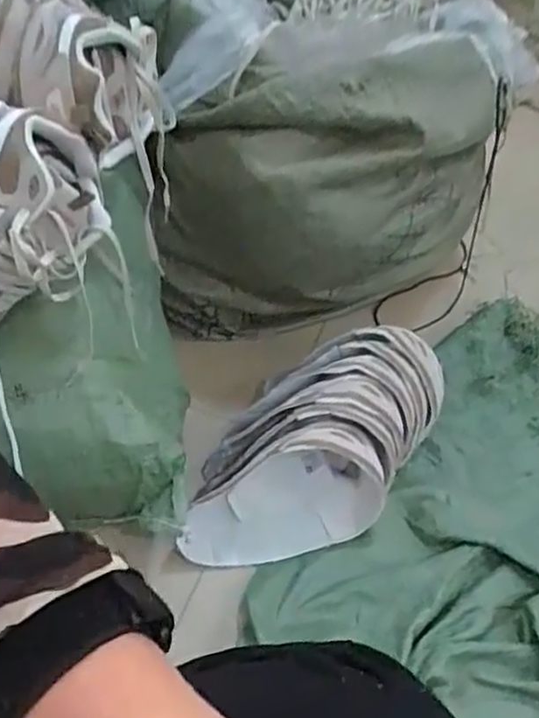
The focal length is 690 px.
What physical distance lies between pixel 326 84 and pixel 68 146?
0.310 m

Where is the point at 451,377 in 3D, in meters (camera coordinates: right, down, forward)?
(0.248, 0.026, 0.951)

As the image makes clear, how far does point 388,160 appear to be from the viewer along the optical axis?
2.504 ft

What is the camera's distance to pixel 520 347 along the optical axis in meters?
0.988

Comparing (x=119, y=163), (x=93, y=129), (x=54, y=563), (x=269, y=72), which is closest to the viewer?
(x=54, y=563)

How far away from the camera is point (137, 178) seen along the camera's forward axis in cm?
67.8

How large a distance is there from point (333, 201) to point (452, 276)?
0.368 metres

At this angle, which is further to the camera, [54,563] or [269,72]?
[269,72]

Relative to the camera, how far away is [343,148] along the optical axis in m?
0.753

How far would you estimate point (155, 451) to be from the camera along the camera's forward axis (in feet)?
2.140

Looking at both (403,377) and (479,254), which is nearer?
(403,377)

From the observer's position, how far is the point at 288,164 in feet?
2.524

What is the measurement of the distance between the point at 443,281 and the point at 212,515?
54.0 cm

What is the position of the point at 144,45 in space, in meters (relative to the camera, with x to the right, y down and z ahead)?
(-0.113, -0.284, 0.630)

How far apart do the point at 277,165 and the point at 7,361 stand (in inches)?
14.10

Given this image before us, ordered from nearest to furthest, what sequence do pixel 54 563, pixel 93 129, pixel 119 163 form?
pixel 54 563 < pixel 93 129 < pixel 119 163

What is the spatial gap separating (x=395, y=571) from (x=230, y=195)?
1.552 feet

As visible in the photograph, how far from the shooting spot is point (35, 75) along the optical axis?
570 mm

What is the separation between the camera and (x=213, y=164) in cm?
79.3

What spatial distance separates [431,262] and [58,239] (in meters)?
0.638

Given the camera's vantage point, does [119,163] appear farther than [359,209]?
No

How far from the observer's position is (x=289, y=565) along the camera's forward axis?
2.607 feet

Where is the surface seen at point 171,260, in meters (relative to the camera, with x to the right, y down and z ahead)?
(-0.132, -0.133, 0.933)
